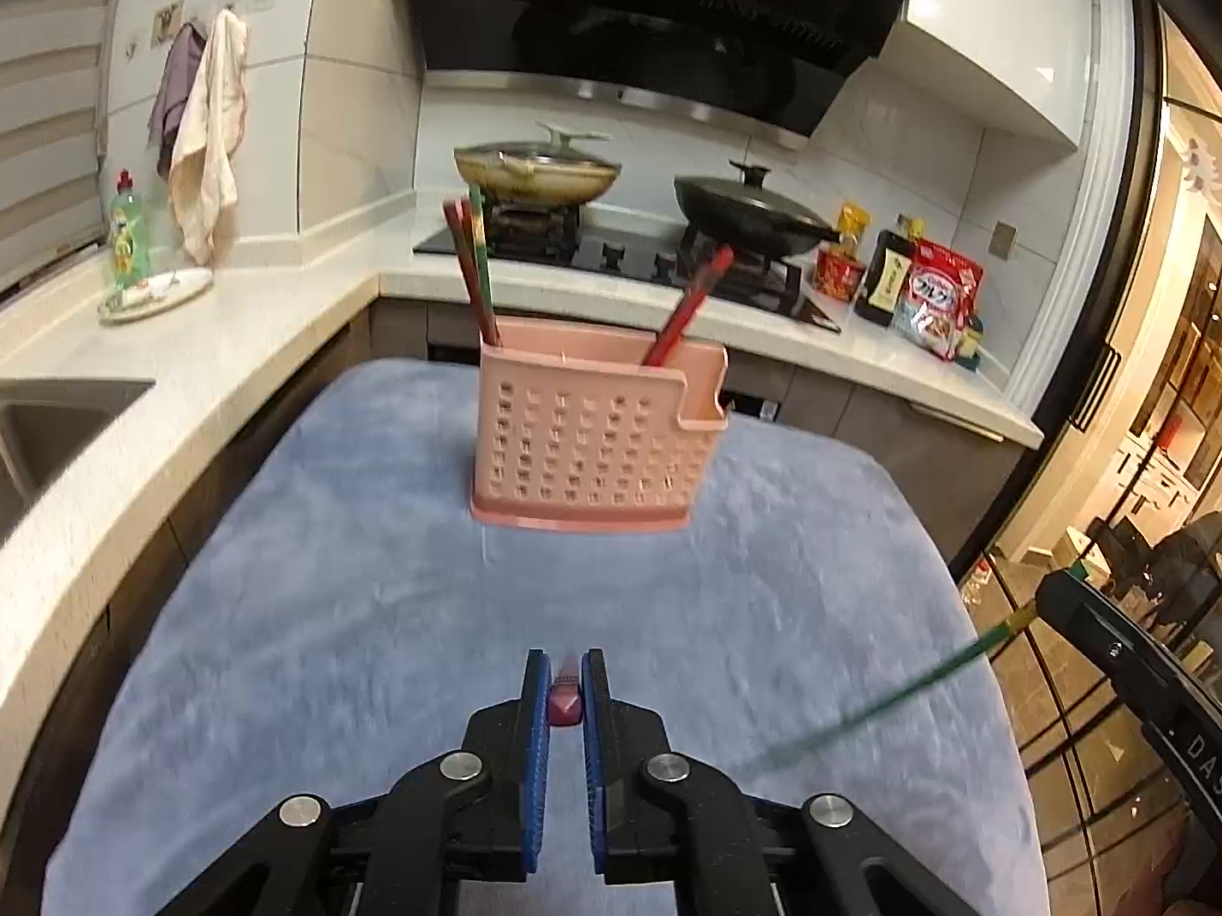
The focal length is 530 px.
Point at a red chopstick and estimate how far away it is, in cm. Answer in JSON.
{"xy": [717, 267], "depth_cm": 33.7}
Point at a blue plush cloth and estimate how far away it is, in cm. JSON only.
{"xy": [333, 641], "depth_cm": 30.8}
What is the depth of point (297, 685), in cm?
28.0
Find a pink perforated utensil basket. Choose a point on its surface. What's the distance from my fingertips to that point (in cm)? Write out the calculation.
Where the fingertips would meet: at (564, 664), depth ≈ 13.1 cm
Pink perforated utensil basket: at (589, 440), depth ≈ 36.6 cm
Ahead = object depth - fingertip depth = 36.6 - 13.1 = 23.5 cm
Right of the fingertips ≈ 1.7 cm
Down from the fingertips ≈ -9.5 cm
Distance = sqrt(ahead^2 + right^2 + down^2) = sqrt(23.5^2 + 1.7^2 + (-9.5)^2) = 25.4 cm
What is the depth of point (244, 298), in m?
0.569
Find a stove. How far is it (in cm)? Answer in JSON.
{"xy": [542, 236], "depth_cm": 88.6}
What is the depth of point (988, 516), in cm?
93.8
